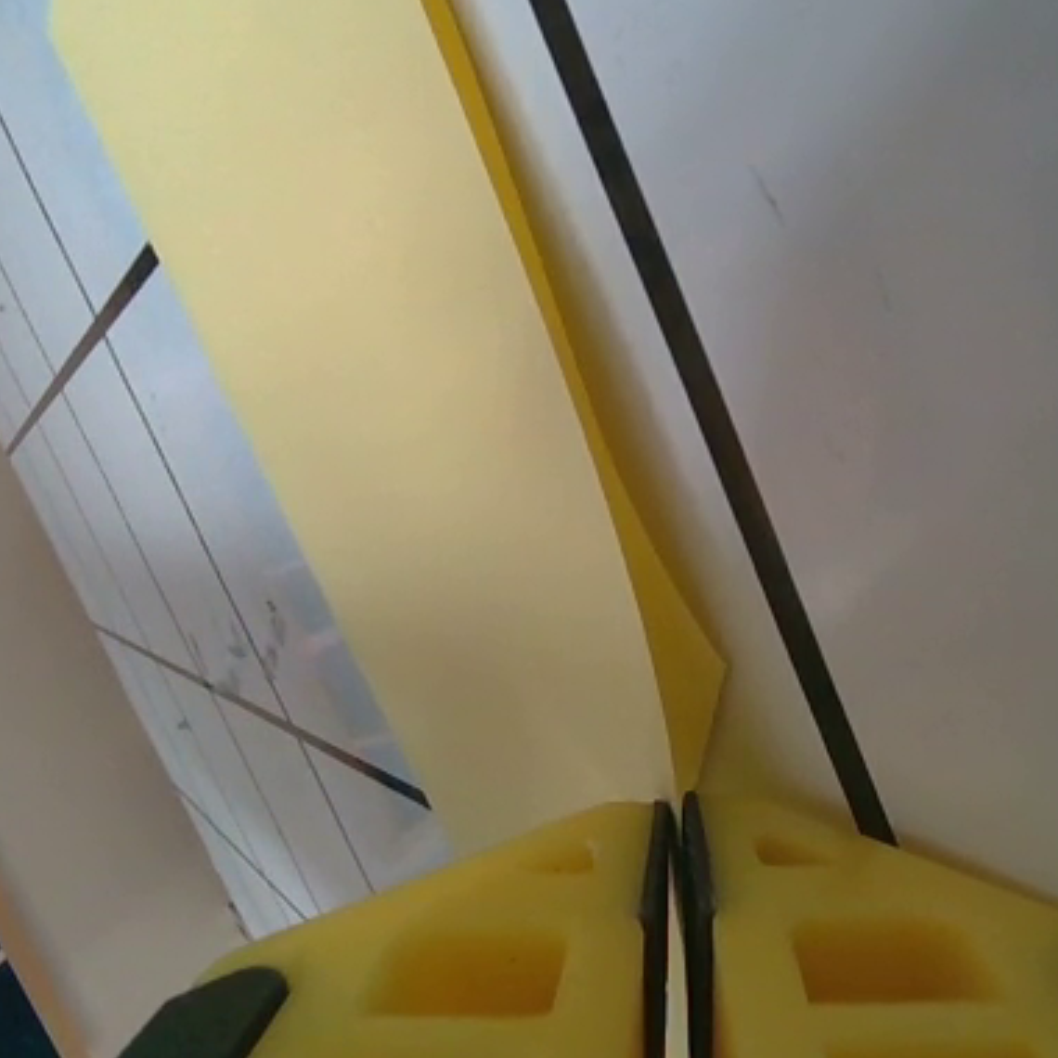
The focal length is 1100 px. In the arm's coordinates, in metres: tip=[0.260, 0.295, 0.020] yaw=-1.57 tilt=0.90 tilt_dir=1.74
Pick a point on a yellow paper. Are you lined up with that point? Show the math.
Yellow paper: at (285, 107)
Spot straight below the gripper: (743, 804)
Offset right in the image ≈ -0.063 m
Offset up in the image ≈ 0.049 m
Image right, in the arm's axes = (cos(yaw), sin(yaw)) = (cos(-1.57), sin(-1.57)) = (0.001, -1.000)
Image up, in the arm's axes = (-sin(yaw), cos(yaw)) = (1.000, 0.001)
Move = offset right × image right + offset up × image up = -0.063 × (0.001, -1.000) + 0.049 × (1.000, 0.001) = (0.049, 0.063) m
Target = tip + move = (0.260, 0.295) + (0.049, 0.063) = (0.309, 0.358) m
Length of the move = √(0.049² + 0.063²) = 0.080 m
Lined up (within 0.02 m)? 0.080 ≥ 0.02, so no
